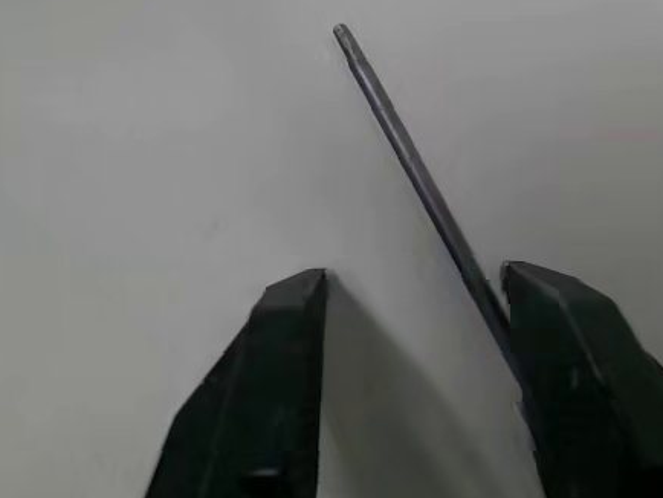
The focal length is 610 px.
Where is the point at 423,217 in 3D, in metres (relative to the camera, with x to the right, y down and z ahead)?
(0.016, -0.005, 0.105)

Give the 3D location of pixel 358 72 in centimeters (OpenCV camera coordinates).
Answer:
(0.5, -3.2, 10.9)

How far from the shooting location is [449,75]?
0.352ft

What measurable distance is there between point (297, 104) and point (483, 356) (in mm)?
55

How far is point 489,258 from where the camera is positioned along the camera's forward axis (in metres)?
0.102

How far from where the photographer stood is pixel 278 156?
10.8cm

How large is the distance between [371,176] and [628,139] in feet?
0.153

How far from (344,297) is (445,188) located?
2.6 centimetres

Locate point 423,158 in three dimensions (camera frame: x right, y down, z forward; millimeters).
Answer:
(16, -16, 106)

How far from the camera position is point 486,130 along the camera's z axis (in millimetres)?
106

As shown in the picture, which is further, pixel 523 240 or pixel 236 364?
pixel 523 240

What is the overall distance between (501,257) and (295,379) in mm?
48

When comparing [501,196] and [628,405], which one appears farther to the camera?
[501,196]

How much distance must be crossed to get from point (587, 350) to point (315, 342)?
0.115 ft

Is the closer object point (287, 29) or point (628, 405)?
point (628, 405)

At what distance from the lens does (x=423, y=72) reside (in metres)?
0.108

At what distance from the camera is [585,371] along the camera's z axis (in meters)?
0.067

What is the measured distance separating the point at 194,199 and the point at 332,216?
2.5 cm

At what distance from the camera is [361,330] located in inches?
4.03

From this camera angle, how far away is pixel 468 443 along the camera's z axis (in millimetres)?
97

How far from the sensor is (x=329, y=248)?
0.105 meters
